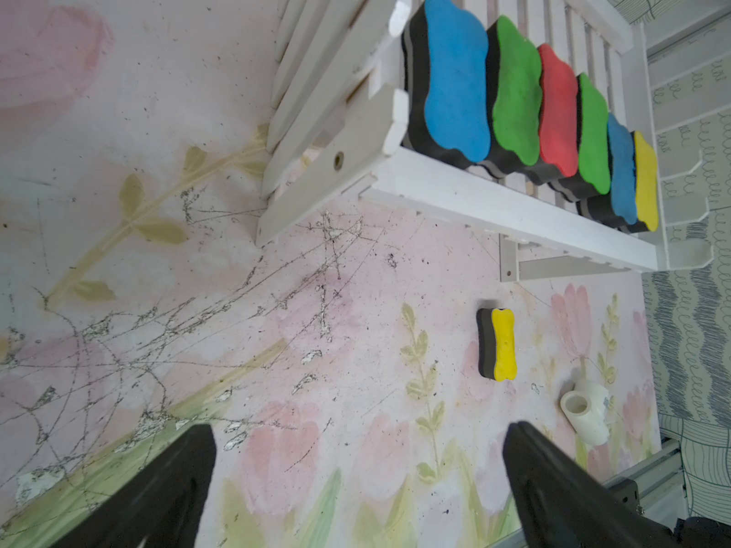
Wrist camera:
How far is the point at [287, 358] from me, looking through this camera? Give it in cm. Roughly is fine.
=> Maybe 23 cm.
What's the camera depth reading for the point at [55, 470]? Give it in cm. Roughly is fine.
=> 17 cm from the camera.
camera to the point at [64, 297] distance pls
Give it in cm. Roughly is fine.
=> 17 cm.
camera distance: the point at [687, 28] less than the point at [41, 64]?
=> Nope
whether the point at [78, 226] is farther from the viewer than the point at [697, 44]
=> Nope
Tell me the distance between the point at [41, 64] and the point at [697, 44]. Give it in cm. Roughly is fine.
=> About 47 cm.
